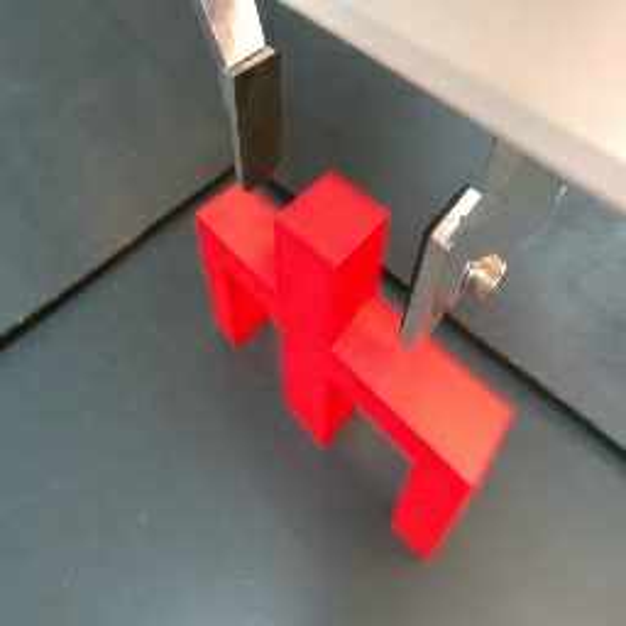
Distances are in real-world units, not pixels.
range point (x=470, y=248) to point (x=116, y=30) = 282 mm.
point (x=541, y=402) depth from viewpoint = 221 mm.
point (x=390, y=416) distance from lens = 144 mm.
camera-to-point (x=485, y=602) distance = 170 mm.
point (x=470, y=248) depth value = 103 mm.
camera depth of point (x=191, y=399) = 220 mm.
point (x=116, y=30) camera range = 271 mm.
point (x=72, y=514) camera depth = 187 mm.
